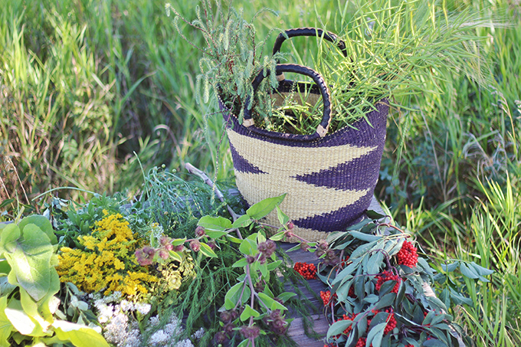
Could you estimate how far the green leaf located at (264, 207) is from the camera in cm? Say it as you would aloud.
One hundred twelve centimetres.

What's the depth of the woven straw basket in this frame in cm? Say it as you would aloud.
One hundred eleven centimetres.

Can the hand, opened 10 centimetres, get around the woven straw basket?
No.

Confirm or deny: the basket handle located at (303, 72) is wider than 30 centimetres.
No.

How far does the camera sit from the basket handle located at (303, 72) in cm? Say it as you would aloud.
One hundred seven centimetres.

Can you estimate how wide the green leaf located at (264, 207) actually is in cm? Say it as you would aloud.
Three centimetres.

What gripper opening do I need for the broad green leaf located at (32, 261) in cm? Say it as you would aloud.
Seven centimetres.

